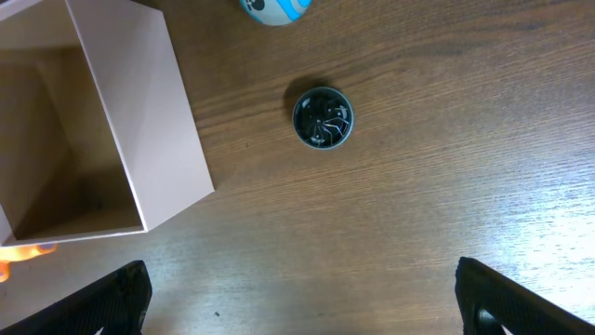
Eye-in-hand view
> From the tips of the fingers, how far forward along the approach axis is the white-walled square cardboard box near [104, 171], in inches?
10.0
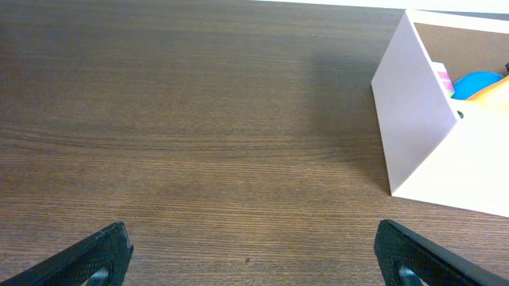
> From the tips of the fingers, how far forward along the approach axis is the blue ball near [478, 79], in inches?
7.8
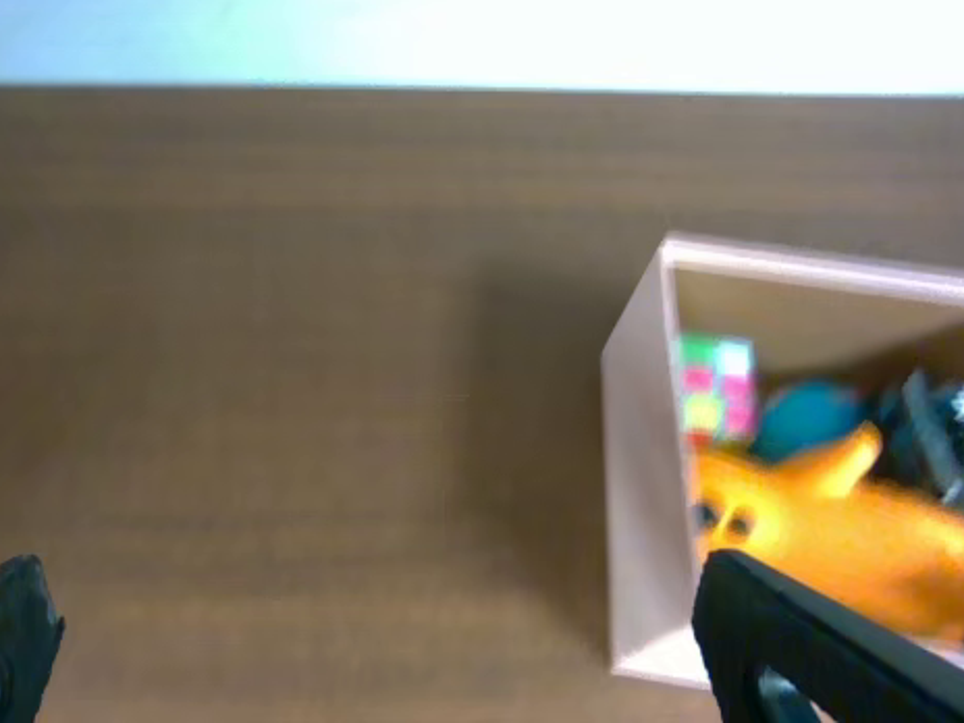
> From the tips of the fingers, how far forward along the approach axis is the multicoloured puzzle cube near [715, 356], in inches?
9.9
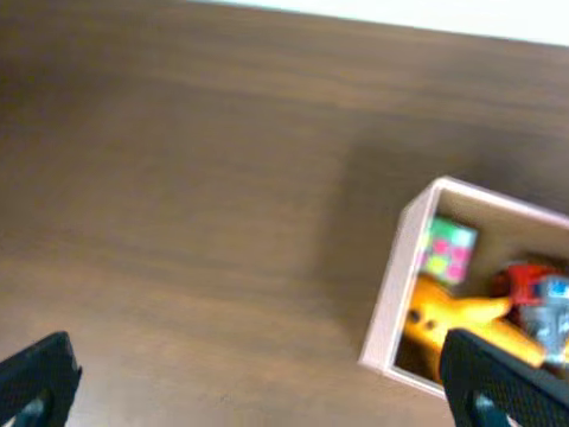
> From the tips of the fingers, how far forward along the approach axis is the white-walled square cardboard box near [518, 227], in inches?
10.8
